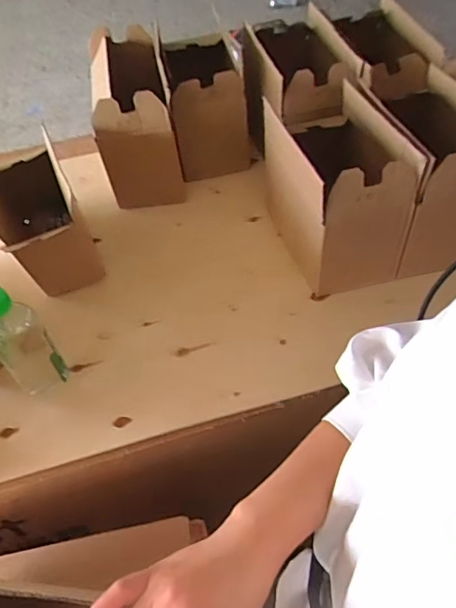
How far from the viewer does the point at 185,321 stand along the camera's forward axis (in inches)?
29.88

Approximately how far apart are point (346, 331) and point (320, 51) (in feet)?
1.86

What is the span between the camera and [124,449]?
65.0 centimetres

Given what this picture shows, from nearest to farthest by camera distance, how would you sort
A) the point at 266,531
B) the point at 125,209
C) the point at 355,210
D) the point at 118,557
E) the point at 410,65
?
1. the point at 266,531
2. the point at 118,557
3. the point at 355,210
4. the point at 410,65
5. the point at 125,209

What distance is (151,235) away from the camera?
898 millimetres

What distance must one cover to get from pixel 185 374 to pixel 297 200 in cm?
32.4

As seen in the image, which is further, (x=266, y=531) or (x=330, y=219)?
(x=330, y=219)

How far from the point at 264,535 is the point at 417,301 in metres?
0.50

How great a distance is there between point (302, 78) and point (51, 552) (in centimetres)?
74.4

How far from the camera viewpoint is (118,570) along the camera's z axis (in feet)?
1.83

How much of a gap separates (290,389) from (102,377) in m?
0.27

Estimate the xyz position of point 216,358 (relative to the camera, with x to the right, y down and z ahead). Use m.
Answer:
(-0.017, 0.079, 0.720)

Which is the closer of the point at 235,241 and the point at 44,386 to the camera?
the point at 44,386

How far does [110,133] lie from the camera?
0.81 m

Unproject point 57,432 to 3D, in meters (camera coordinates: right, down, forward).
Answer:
(-0.230, 0.173, 0.665)

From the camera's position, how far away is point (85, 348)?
2.441ft

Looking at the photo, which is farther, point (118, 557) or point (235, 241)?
point (235, 241)

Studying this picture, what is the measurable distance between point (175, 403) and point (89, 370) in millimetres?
145

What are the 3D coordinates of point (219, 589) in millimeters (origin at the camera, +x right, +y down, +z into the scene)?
(-6, 188, 328)

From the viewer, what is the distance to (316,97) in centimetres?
79.6

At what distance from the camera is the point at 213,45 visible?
95.4 cm

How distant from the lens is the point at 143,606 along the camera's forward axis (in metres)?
0.33

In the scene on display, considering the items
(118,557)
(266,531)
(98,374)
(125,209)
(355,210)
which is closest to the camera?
(266,531)
